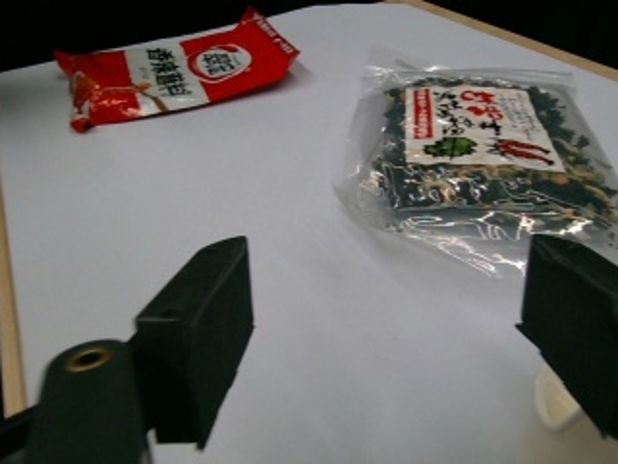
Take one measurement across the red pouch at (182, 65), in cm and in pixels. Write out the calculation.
Actual size ≈ 20.4 cm
Edge pixels: (72, 91), (287, 42)
Apparent size = √((287 - 72)² + (91 - 42)²) = 221 px
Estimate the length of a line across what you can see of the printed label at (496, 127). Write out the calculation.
Actual size ≈ 9.9 cm
Edge pixels: (406, 122), (545, 130)
Apparent size = √((545 - 406)² + (130 - 122)²) = 139 px
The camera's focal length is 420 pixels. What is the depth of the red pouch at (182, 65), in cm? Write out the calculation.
Distance = focal length × actual size / apparent size = 420 × 20.4 / 221 = 38.8 cm
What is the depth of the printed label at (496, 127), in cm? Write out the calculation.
Distance = focal length × actual size / apparent size = 420 × 9.9 / 139 = 29.9 cm
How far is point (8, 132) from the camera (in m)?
0.35
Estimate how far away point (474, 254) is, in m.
0.24
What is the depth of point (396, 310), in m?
0.21
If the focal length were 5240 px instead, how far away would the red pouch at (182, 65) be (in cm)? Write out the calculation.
Distance = focal length × actual size / apparent size = 5240 × 20.4 / 221 = 483.7 cm
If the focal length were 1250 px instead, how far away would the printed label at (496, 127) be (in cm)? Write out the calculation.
Distance = focal length × actual size / apparent size = 1250 × 9.9 / 139 = 89.0 cm
